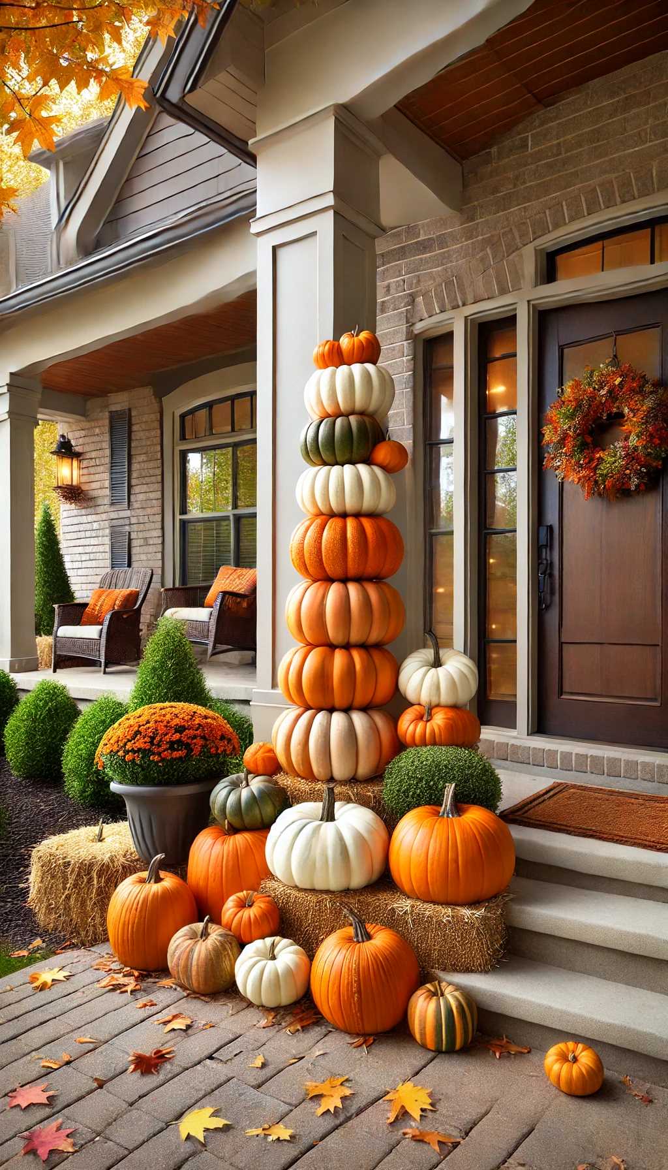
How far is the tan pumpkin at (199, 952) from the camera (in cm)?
255.5
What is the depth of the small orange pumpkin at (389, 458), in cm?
296.7
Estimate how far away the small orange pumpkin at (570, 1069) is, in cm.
199.0
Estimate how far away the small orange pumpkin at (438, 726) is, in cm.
289.6
